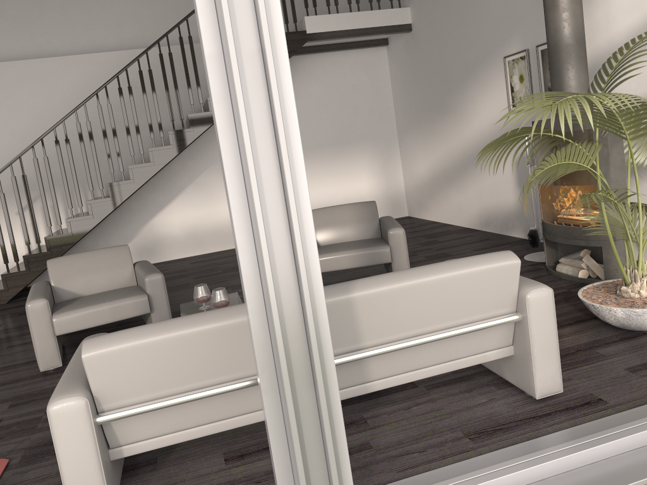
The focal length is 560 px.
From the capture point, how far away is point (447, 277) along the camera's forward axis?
2.33m

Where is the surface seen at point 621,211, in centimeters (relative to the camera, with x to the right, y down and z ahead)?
(167, -5, 314)

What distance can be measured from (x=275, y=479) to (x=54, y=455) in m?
1.50

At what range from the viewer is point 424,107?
7.77m

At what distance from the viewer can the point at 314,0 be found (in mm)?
7355

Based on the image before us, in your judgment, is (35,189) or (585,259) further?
(35,189)

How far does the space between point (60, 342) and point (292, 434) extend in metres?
3.26

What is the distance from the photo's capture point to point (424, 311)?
2362mm

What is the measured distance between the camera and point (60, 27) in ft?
27.6

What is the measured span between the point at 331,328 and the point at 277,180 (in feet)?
2.79

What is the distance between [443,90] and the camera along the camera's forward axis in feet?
23.5

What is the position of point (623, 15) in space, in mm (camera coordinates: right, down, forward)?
(2286, -1567, 4269)

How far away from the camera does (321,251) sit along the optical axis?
4759 mm

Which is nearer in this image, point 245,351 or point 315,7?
point 245,351

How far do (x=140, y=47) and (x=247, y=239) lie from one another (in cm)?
798

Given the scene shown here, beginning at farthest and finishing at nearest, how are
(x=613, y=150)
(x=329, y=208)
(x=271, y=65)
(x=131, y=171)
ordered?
(x=131, y=171)
(x=329, y=208)
(x=613, y=150)
(x=271, y=65)

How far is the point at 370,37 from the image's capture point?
831 centimetres

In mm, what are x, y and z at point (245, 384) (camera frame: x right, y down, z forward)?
(-305, 639, 2187)

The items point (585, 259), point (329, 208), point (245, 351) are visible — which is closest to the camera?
point (245, 351)

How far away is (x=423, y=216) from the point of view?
8.48 m

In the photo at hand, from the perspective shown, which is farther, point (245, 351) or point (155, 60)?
point (155, 60)

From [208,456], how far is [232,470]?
0.63ft

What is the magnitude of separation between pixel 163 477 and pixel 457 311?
1436mm
